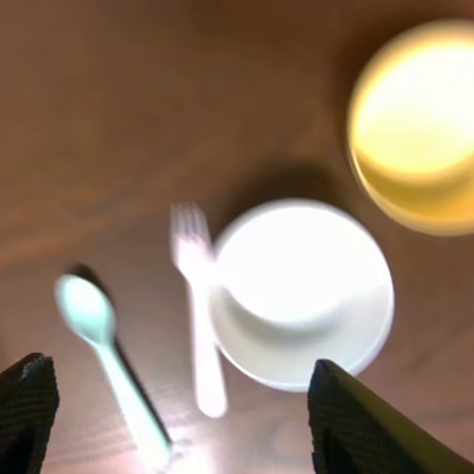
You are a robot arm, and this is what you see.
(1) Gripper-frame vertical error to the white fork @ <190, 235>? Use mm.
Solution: It's 61 millimetres down.
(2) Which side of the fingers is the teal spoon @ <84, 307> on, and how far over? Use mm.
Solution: 71 millimetres to the left.
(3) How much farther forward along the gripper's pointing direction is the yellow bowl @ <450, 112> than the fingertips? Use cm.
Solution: Looks like 24.0 centimetres.
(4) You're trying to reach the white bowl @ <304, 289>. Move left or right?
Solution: Looks like right.
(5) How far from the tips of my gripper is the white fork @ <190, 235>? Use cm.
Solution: Around 22.8 centimetres to the white fork @ <190, 235>.
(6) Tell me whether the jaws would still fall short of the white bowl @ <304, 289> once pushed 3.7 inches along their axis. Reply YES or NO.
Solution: YES
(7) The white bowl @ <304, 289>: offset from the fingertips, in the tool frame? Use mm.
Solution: You'd move 94 millimetres to the right, 97 millimetres down and 202 millimetres forward.
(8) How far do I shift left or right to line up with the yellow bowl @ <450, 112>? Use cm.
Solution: Maybe 19.4 centimetres to the right.
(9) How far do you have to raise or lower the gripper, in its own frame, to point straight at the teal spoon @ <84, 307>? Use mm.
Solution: You'd move 114 millimetres down.
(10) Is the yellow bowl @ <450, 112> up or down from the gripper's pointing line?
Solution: It's up.
